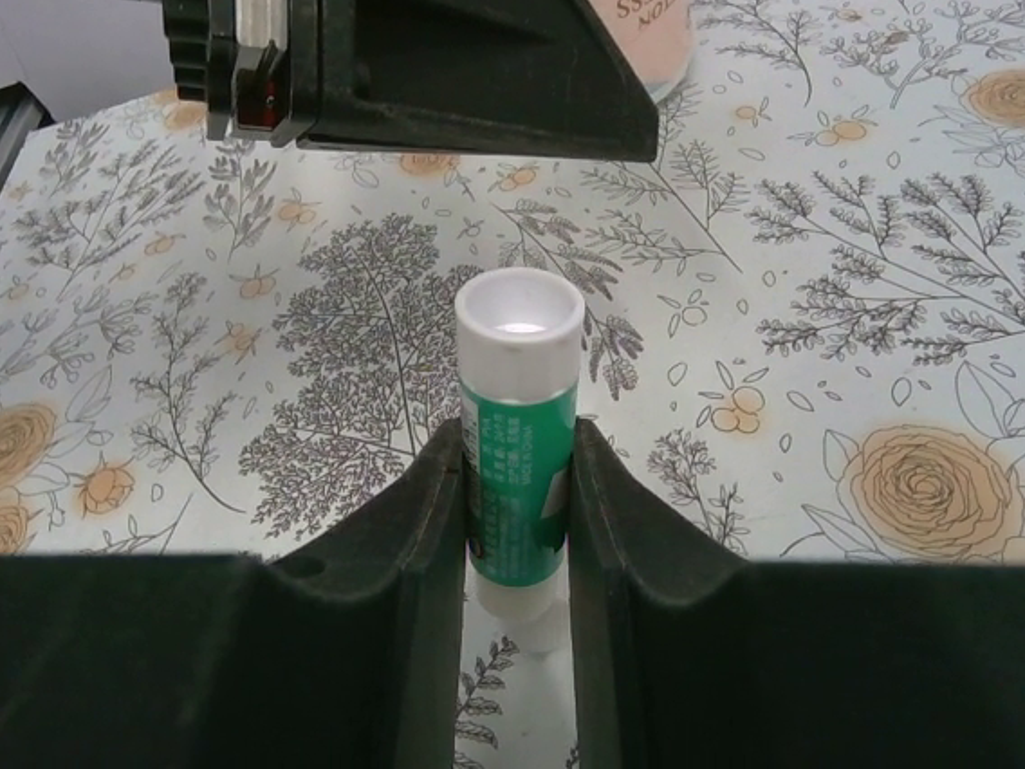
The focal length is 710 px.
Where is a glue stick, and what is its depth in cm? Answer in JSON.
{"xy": [517, 316], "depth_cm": 10.4}
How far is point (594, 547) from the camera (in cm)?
9.0
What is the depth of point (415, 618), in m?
0.071
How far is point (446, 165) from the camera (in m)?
0.316
